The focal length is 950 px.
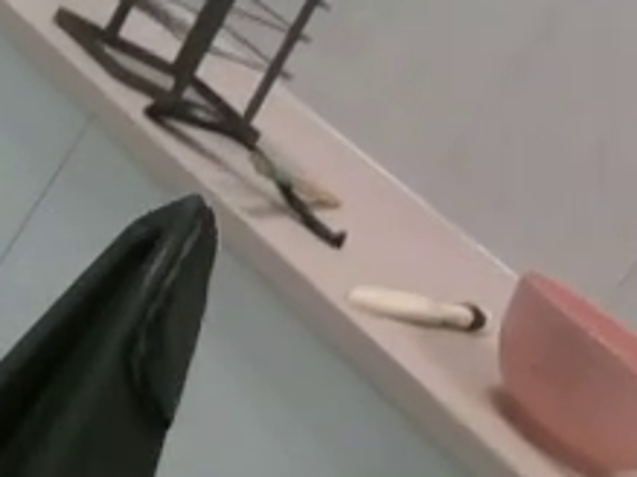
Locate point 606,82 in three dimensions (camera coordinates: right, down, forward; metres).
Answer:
(0.349, -0.190, 1.119)

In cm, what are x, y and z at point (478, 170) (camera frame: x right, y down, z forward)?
(20.4, -8.6, 120.1)

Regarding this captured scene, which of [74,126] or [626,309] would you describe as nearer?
[74,126]

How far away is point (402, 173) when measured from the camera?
1.266m

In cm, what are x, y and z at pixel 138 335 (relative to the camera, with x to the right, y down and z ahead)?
(-1.8, 1.0, 10.2)

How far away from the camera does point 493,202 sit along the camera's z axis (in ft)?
3.871

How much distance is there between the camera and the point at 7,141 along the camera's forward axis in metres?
0.757

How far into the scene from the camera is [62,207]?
0.702 metres

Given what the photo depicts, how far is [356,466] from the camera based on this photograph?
52.0 centimetres

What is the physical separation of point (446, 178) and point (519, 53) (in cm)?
18.6

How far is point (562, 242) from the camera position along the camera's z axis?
1.113m

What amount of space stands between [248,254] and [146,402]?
18.78 inches

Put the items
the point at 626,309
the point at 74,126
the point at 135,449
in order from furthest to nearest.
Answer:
1. the point at 626,309
2. the point at 74,126
3. the point at 135,449

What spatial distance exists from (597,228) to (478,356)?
0.533 metres

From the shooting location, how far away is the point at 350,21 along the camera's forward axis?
4.501ft

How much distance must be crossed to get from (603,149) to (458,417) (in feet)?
2.338

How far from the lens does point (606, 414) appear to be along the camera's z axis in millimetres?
485

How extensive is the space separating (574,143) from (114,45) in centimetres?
56.0

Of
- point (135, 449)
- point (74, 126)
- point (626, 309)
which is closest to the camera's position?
point (135, 449)

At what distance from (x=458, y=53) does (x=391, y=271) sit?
0.633 metres

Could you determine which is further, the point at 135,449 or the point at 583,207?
the point at 583,207

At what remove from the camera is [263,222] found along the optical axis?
60.2 cm

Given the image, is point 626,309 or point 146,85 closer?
point 146,85
